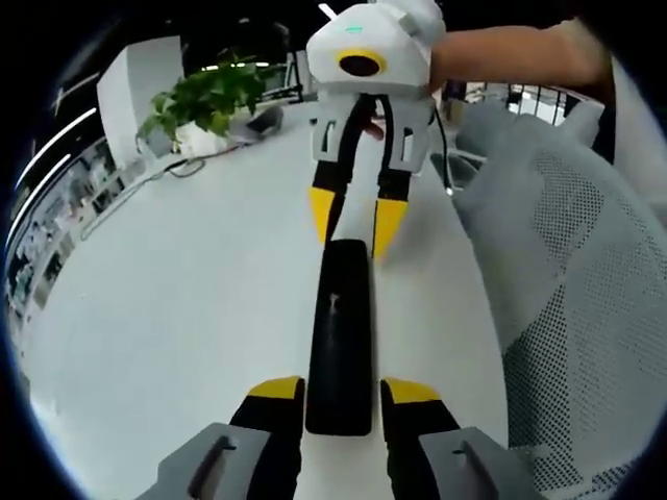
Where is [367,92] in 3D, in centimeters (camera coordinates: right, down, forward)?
(1.5, -12.3, 11.7)

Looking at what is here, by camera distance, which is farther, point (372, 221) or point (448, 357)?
point (372, 221)

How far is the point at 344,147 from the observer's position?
0.15m

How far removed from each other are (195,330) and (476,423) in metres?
0.23

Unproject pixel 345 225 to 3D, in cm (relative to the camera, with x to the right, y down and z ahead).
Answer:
(-0.1, -4.6, 22.9)

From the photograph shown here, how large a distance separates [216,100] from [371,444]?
0.67 m

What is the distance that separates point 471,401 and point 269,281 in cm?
18.4

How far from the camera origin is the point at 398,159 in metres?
0.14

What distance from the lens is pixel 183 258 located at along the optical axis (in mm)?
210

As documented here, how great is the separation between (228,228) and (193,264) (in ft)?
0.20

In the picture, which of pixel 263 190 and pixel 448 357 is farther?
pixel 263 190

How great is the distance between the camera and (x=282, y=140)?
47.7cm

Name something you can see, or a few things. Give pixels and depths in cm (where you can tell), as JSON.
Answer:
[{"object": "white pillar", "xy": [131, 89]}, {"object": "white mesh-backed chair", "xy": [584, 301]}, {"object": "long black plastic remote control", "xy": [338, 339], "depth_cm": 12.8}, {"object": "leafy green potted plant", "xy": [208, 97]}, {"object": "big white table", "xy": [177, 313], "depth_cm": 16.2}, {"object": "thin dark cable", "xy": [175, 170]}]

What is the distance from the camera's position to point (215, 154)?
0.48 meters

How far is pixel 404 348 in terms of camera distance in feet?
0.46

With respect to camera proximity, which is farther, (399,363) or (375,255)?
(375,255)

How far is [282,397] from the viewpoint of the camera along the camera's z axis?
7.8 centimetres

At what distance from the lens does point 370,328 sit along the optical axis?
14.2cm
